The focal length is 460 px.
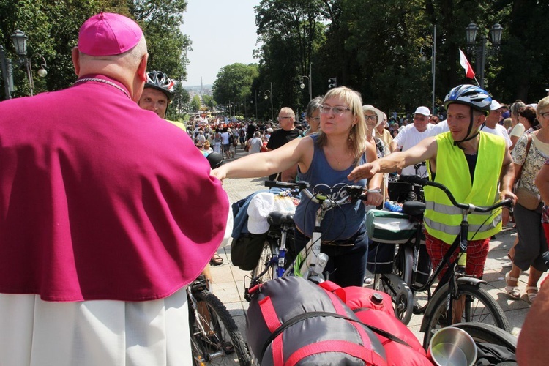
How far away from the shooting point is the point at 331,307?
1.85 m

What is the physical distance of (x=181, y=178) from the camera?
5.02 feet

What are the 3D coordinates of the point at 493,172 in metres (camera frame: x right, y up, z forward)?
(1.62, 0.08, 3.40)

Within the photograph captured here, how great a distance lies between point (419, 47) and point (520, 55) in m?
7.48

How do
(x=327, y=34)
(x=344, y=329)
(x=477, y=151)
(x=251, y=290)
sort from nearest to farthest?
1. (x=344, y=329)
2. (x=251, y=290)
3. (x=477, y=151)
4. (x=327, y=34)

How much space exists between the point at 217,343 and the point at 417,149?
6.54ft

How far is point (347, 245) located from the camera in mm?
3254

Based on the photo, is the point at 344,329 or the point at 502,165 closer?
the point at 344,329

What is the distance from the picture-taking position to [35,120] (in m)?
1.42

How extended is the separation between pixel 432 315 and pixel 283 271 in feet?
3.75

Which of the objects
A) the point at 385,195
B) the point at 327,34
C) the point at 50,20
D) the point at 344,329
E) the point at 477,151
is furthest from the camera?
the point at 327,34

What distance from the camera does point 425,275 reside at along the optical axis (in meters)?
4.30

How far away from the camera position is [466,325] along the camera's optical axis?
8.23ft

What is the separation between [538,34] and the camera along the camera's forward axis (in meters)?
29.5

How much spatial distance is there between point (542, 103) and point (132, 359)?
13.3ft

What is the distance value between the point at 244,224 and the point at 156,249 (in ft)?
8.19

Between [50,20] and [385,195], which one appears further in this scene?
[50,20]

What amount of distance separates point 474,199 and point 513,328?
157 centimetres

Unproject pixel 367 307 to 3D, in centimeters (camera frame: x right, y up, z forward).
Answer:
(44, -59, 218)

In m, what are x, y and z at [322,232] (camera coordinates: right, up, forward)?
(0.32, -0.33, 3.09)

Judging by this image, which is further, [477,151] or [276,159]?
[477,151]

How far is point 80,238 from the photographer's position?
1.42m

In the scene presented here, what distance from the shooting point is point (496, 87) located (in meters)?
31.8
